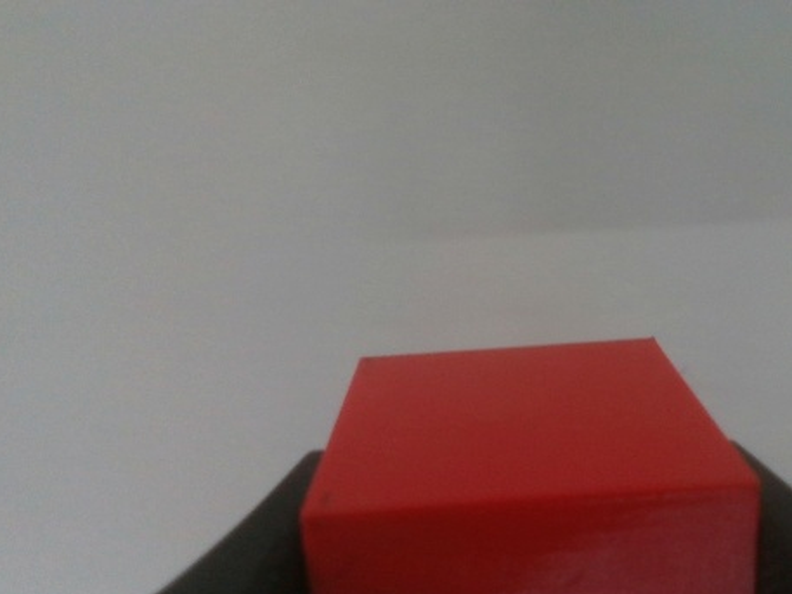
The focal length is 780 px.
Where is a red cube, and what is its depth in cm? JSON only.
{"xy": [534, 494], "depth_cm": 8.5}
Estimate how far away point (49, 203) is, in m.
0.181
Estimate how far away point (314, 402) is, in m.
0.195
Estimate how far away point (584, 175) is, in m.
0.187
